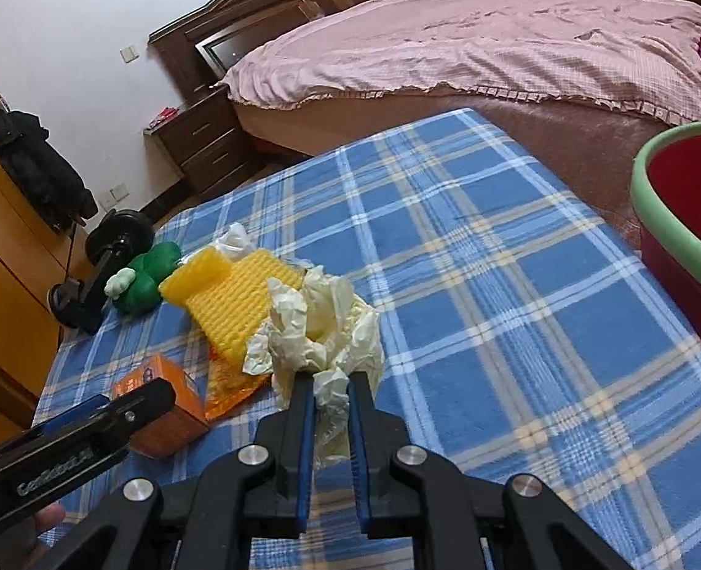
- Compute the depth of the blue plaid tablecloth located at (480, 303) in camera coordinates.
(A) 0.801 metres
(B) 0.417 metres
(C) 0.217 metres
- C
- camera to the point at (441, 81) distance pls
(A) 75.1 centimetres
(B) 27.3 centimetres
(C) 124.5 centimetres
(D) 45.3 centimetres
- A
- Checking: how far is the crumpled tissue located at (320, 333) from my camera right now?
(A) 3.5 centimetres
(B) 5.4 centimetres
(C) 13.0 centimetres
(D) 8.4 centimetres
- C
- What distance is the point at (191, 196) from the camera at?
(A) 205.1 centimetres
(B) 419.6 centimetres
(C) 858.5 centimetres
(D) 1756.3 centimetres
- A
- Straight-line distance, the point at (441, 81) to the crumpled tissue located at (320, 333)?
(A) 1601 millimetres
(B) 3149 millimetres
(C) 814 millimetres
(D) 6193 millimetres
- C
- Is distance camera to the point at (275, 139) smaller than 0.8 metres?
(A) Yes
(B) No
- B
